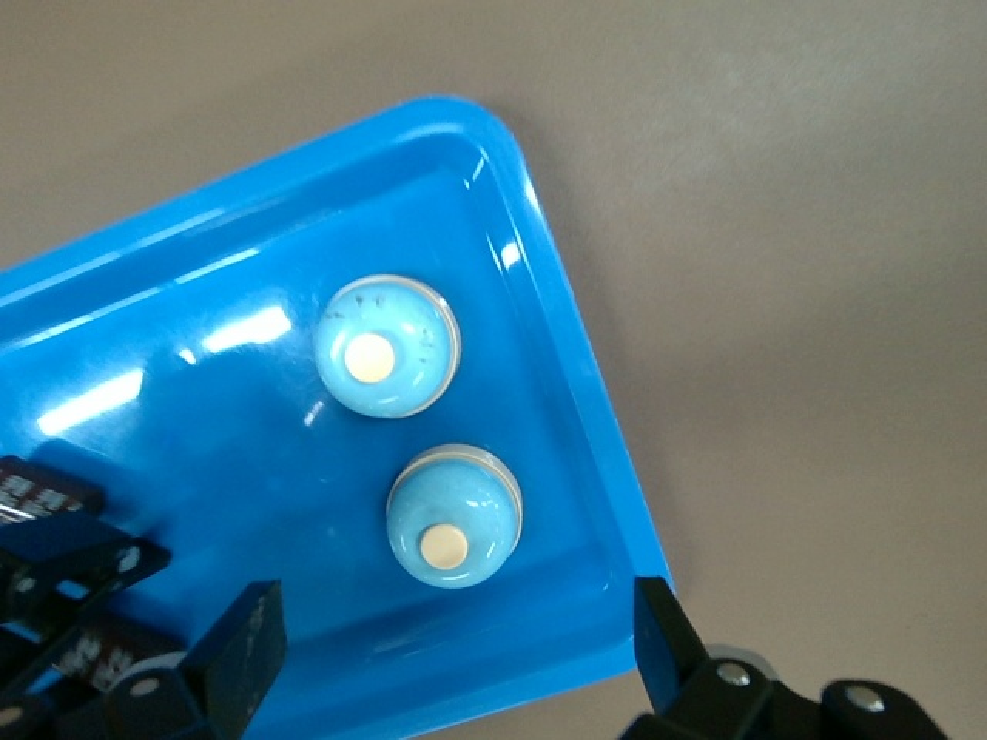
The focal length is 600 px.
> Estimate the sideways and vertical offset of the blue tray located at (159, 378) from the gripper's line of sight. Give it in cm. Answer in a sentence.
The end effector points straight at the blue tray located at (159, 378) after shifting 15.1 cm to the left and 4.2 cm up.
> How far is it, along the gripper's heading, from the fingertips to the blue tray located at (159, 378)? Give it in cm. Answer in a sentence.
Looking down the gripper's axis, the fingertips are behind the blue tray located at (159, 378) by 12.9 cm.
